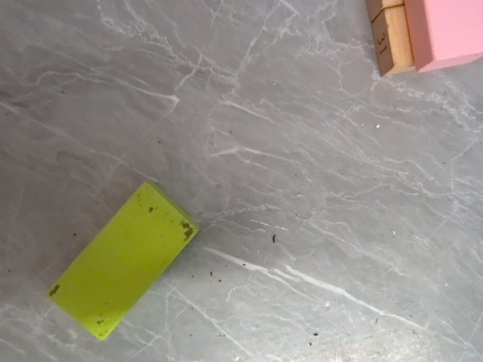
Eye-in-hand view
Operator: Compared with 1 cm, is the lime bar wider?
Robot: Yes
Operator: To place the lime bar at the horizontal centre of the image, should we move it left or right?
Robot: right
